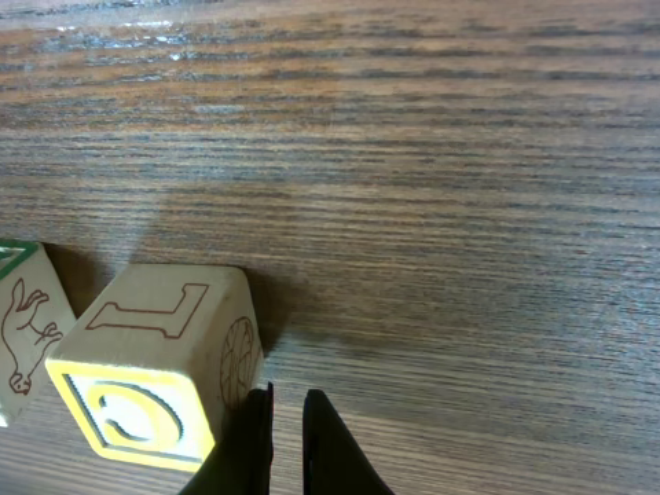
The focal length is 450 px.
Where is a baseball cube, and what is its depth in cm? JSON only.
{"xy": [156, 362], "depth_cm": 7.7}
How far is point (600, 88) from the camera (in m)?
0.063
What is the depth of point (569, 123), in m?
0.067
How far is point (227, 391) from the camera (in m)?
0.088
